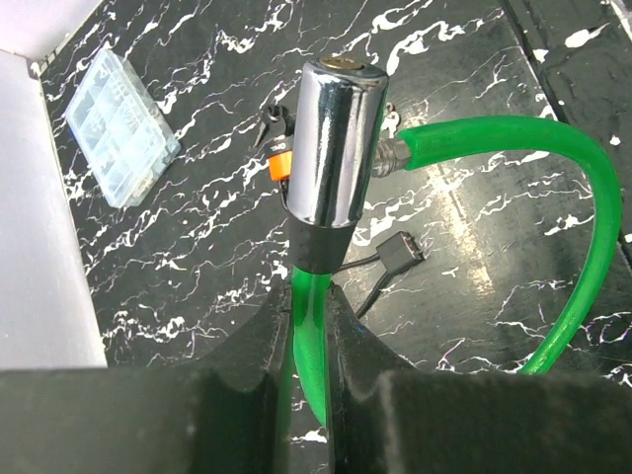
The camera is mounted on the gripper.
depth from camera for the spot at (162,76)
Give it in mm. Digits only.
612
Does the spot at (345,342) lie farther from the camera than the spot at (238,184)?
No.
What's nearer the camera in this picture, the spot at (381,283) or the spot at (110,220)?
spot at (381,283)
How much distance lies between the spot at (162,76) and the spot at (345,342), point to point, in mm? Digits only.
622
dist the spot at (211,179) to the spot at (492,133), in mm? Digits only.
468
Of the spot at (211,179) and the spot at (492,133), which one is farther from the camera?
spot at (211,179)
